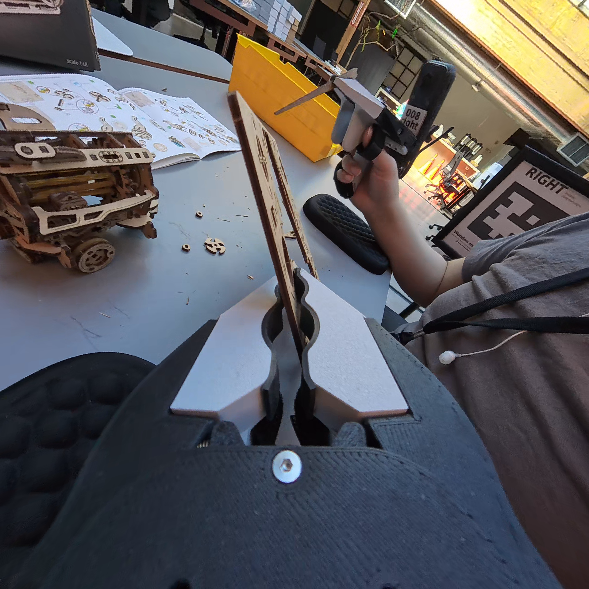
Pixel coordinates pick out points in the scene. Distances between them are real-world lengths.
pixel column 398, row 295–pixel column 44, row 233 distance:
2175mm
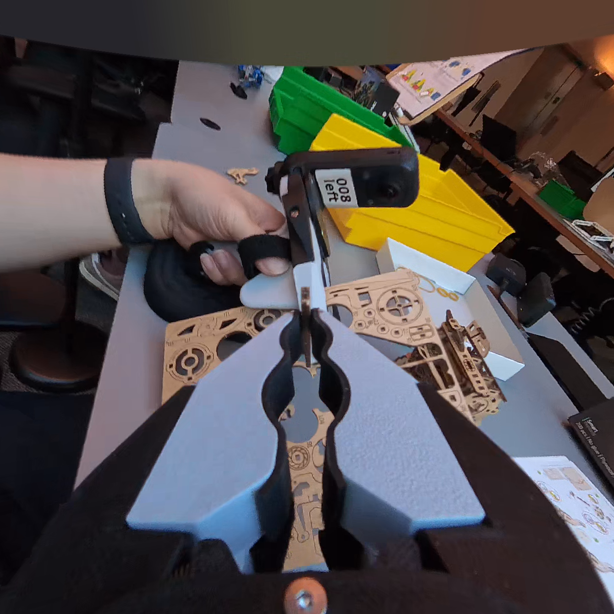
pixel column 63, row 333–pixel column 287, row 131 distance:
783mm
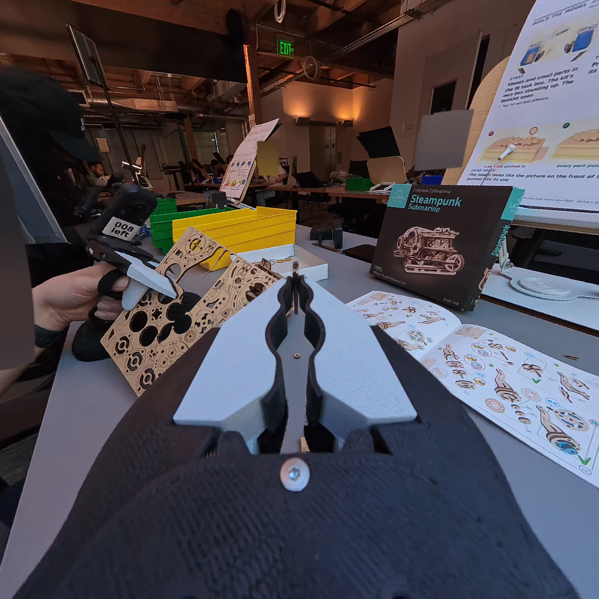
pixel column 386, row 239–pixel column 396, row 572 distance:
488mm
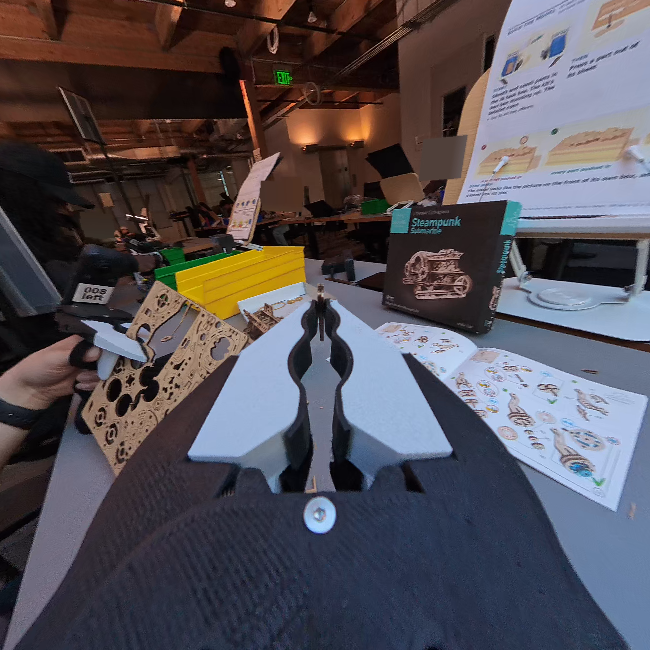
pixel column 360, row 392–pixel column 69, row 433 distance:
460mm
